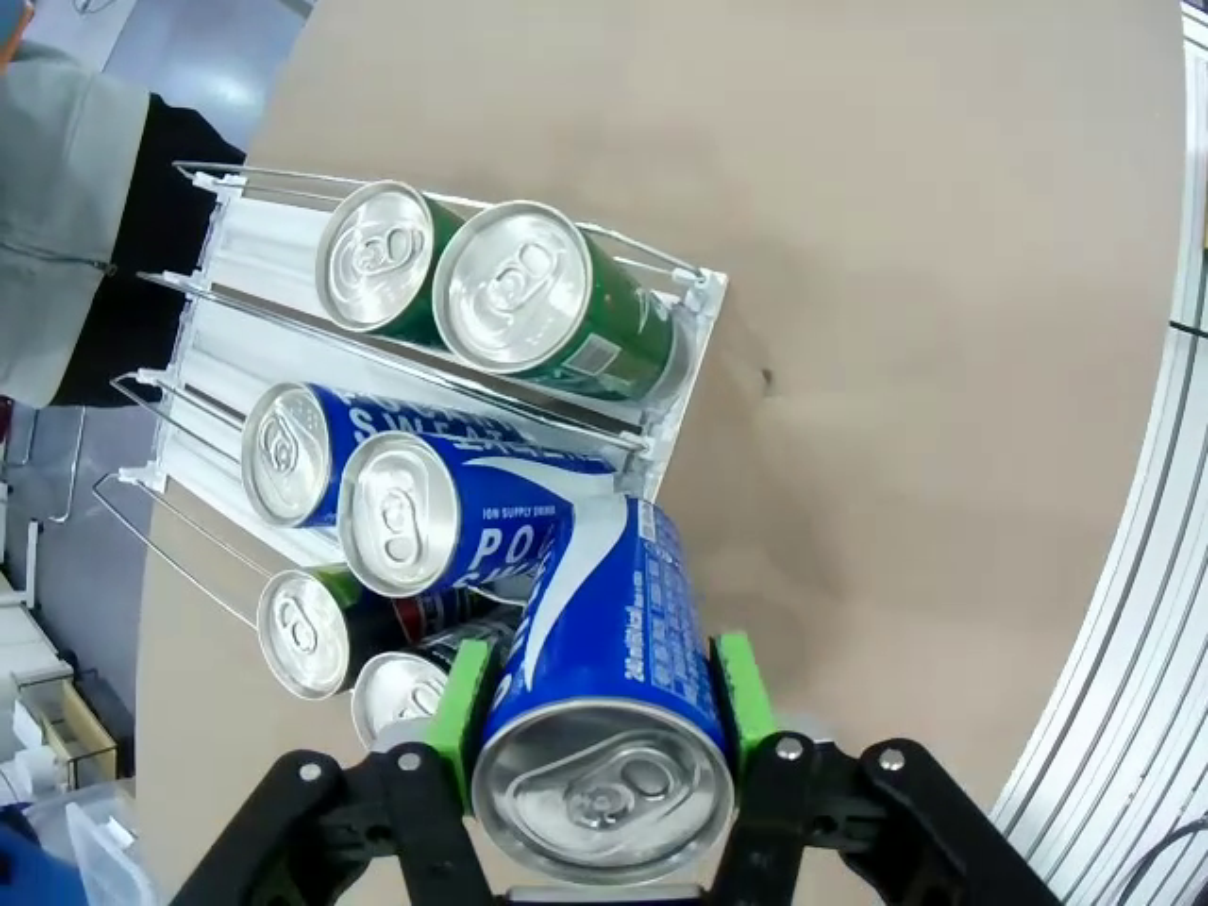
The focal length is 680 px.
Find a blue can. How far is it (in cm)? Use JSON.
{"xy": [438, 510], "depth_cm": 18.7}
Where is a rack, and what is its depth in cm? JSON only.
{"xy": [257, 331], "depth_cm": 40.4}
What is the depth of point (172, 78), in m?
1.821
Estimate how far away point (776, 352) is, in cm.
30.7
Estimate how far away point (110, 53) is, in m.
2.045
